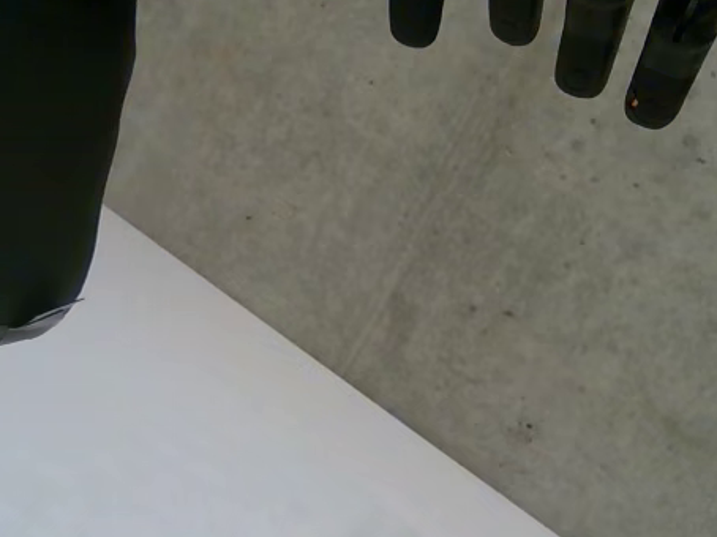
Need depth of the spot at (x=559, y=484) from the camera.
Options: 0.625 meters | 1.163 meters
0.625 meters
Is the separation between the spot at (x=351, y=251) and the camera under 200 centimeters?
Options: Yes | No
Yes
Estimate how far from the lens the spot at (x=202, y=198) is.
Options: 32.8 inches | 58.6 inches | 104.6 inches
32.8 inches
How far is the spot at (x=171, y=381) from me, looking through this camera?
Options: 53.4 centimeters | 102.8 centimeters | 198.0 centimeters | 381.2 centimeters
53.4 centimeters
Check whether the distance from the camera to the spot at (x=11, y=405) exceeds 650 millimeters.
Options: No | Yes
No
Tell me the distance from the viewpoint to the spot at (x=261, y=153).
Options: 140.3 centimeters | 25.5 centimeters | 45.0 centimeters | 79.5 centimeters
79.5 centimeters
